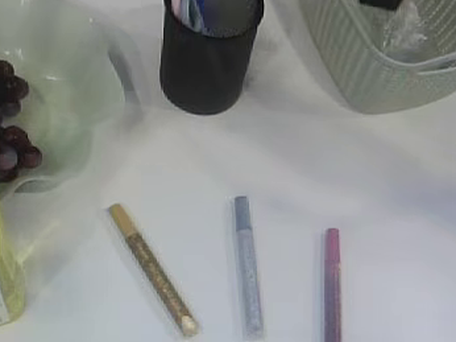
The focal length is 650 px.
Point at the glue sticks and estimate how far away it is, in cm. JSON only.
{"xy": [247, 283], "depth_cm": 54.2}
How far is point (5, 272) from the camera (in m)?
0.428
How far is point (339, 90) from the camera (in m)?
0.649
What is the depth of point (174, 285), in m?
0.536
